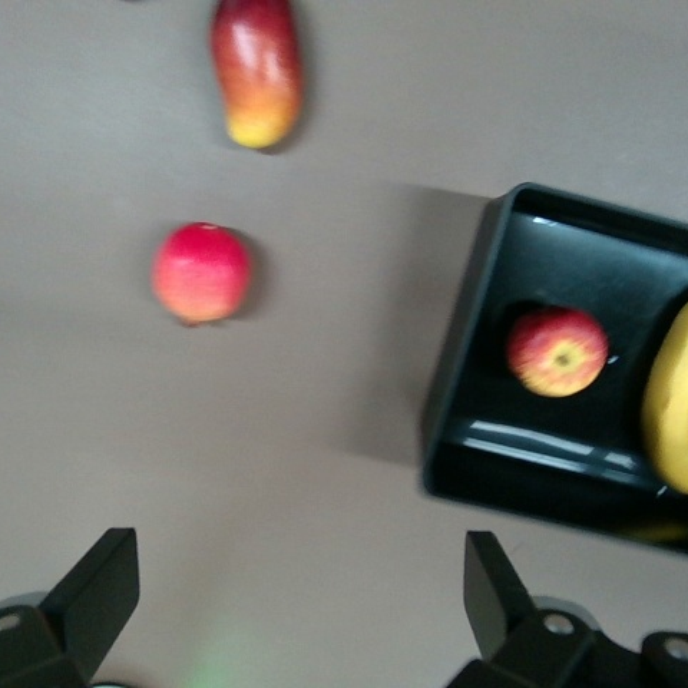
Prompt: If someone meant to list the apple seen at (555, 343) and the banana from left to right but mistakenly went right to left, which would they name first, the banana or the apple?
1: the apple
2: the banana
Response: 2

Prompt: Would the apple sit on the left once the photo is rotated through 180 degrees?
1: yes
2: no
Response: 1

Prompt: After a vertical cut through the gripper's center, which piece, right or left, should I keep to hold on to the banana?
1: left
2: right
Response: 2

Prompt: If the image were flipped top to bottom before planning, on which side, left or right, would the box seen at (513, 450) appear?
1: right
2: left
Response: 1

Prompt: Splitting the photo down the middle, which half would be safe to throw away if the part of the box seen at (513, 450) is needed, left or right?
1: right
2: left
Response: 2

